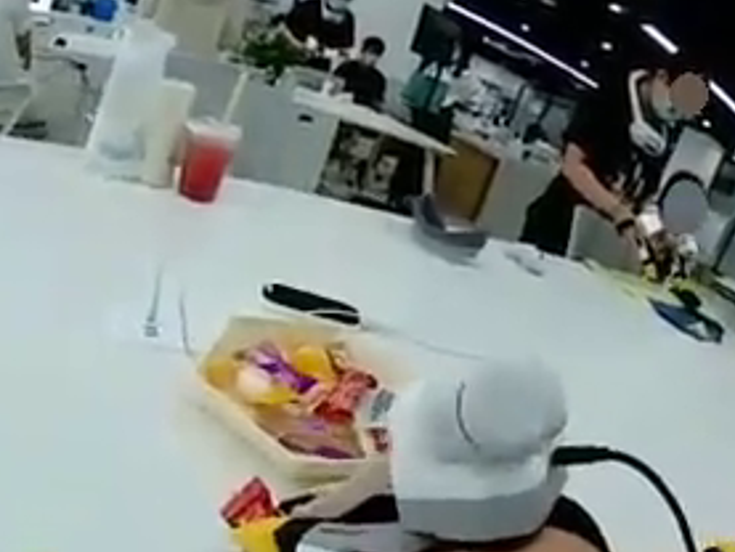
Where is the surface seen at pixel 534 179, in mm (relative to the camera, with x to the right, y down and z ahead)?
(1513, -888, 4894)

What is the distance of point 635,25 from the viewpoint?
4.744m

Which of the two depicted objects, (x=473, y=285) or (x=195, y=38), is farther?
(x=195, y=38)

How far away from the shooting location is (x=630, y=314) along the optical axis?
125.6 centimetres

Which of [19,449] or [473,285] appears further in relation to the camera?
[473,285]

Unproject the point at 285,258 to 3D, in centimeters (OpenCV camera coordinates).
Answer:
(-11.7, -2.5, 79.6)

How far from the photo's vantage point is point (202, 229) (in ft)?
2.575

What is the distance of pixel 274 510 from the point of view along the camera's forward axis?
12.94 inches

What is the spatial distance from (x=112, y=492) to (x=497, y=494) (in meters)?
0.250

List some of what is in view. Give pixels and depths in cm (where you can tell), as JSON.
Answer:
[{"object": "tray", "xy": [224, 407], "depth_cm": 41.6}, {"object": "packet", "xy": [256, 508]}]

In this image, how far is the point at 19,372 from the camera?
378 millimetres

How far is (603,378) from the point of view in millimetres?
809

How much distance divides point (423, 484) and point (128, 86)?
0.794 metres

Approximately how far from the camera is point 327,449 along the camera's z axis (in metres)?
0.425

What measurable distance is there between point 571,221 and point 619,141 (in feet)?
1.015

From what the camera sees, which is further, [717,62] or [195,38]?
[717,62]

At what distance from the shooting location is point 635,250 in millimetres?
1642

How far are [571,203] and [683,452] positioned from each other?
3.681 feet
